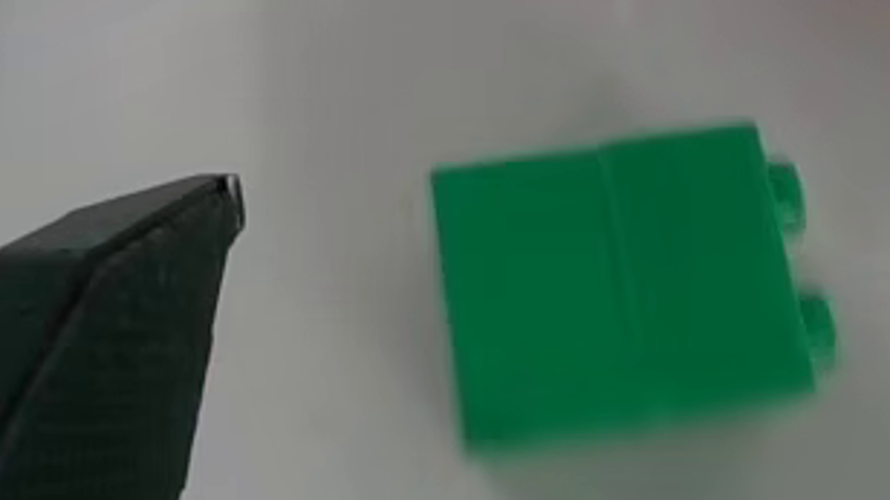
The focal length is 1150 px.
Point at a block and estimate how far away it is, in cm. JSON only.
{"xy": [625, 322], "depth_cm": 12.1}
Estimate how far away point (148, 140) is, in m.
0.16
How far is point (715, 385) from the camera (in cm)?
12.0
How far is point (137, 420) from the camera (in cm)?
7.8
